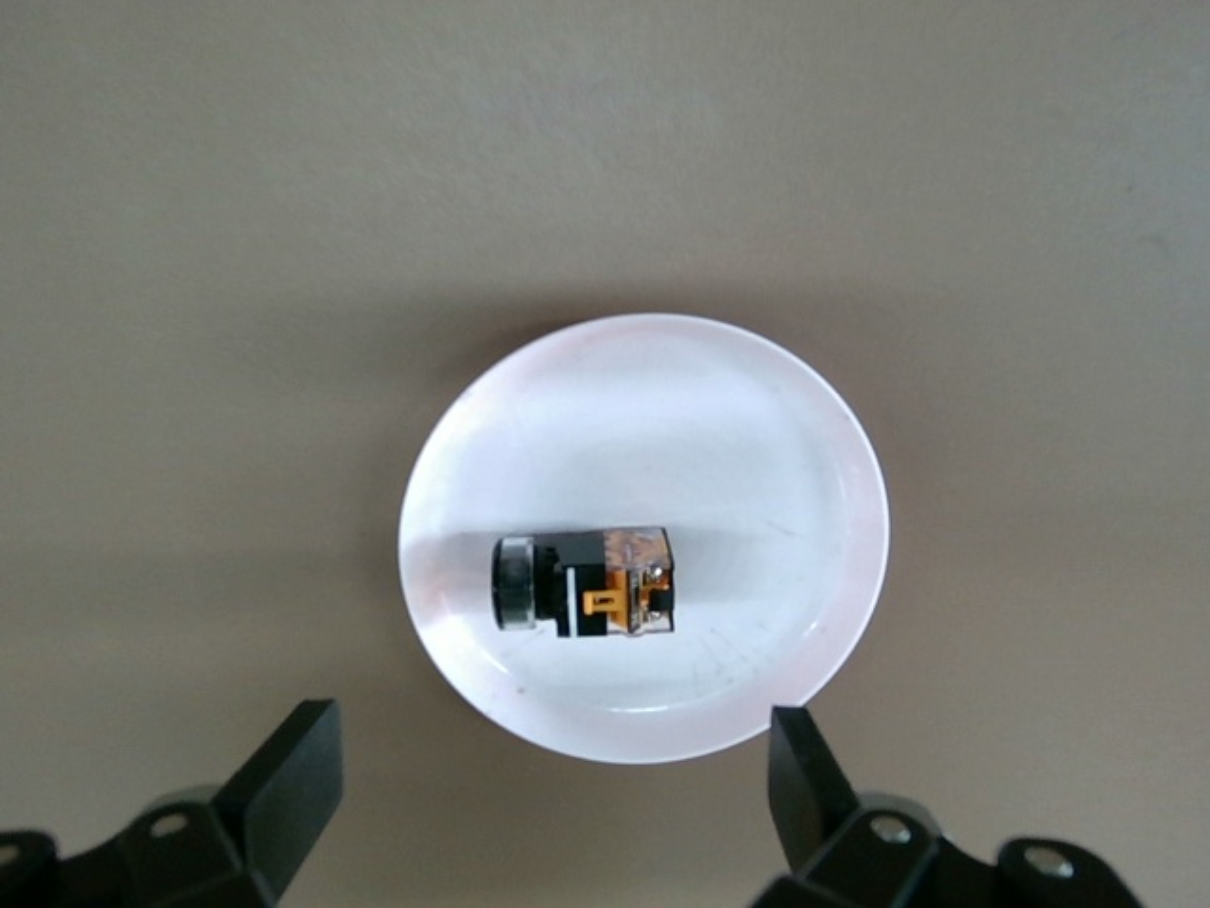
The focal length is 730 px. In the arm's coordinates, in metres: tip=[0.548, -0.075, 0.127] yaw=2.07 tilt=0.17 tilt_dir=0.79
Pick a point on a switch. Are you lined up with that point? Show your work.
Switch: pixel (588, 585)
Going straight down, the gripper lands at: (562, 535)
Error right in the image ≈ 0.008 m
Error up in the image ≈ -0.012 m
Image right, in the arm's axes = (cos(yaw), sin(yaw)) = (cos(2.07), sin(2.07)) = (-0.479, 0.878)
Image up, in the arm's axes = (-sin(yaw), cos(yaw)) = (-0.878, -0.479)
Move = error right × image right + error up × image up = 0.008 × (-0.479, 0.878) + (-0.012) × (-0.878, -0.479) = (0.007, 0.013) m
Goal = tip + move = (0.548, -0.075) + (0.007, 0.013) = (0.555, -0.062) m
Length of the move = √(0.007² + 0.013²) = 0.015 m
Lined up (within 0.02 m)? 0.015 < 0.02, so yes
